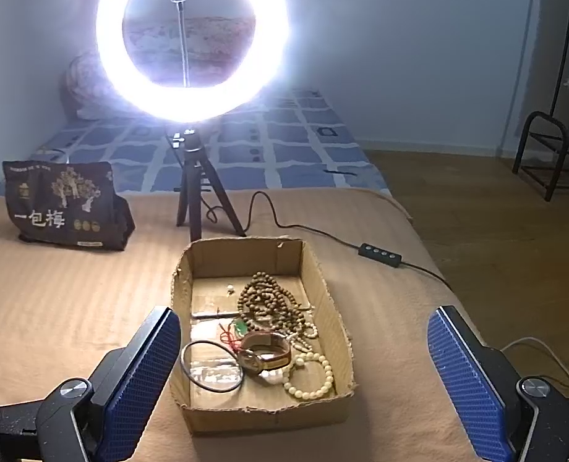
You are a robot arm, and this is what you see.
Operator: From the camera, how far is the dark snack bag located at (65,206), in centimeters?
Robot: 55.7 centimetres
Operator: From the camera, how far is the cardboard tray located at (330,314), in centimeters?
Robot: 43.0 centimetres
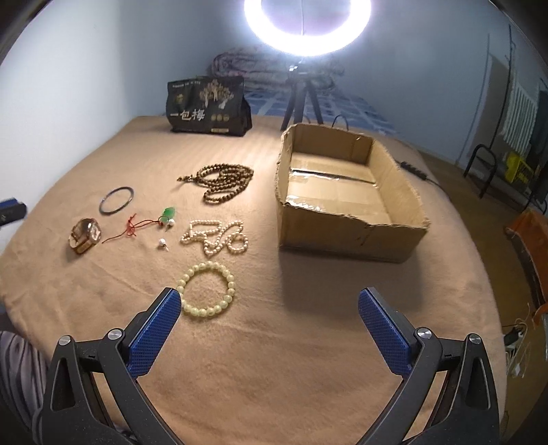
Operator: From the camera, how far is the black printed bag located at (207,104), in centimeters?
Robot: 44.4 centimetres
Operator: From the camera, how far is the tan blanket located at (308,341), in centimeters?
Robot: 16.4 centimetres
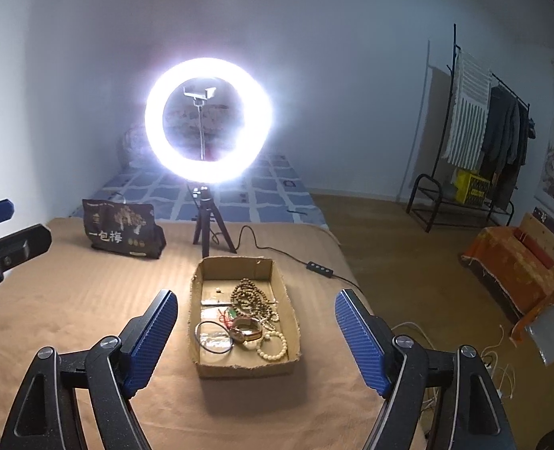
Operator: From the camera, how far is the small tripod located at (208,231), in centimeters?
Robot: 56.0 centimetres
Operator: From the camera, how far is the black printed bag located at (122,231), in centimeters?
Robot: 54.5 centimetres
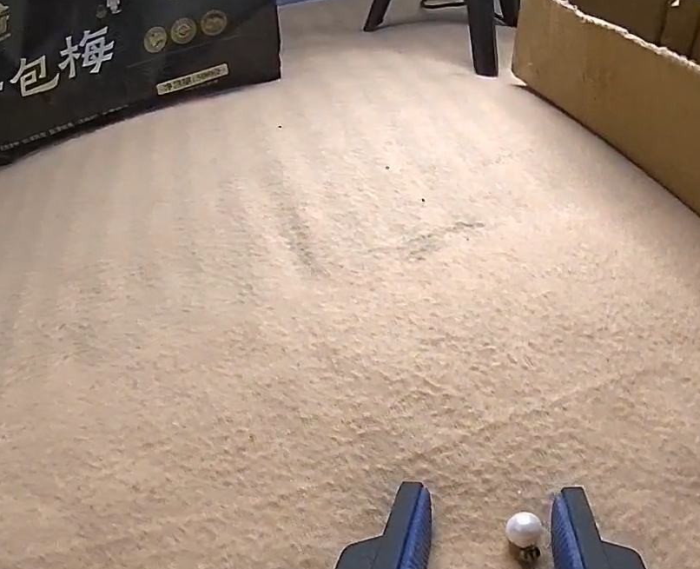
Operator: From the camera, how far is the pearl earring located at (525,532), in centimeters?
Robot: 10.7 centimetres
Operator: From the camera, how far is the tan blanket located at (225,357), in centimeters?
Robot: 16.2 centimetres
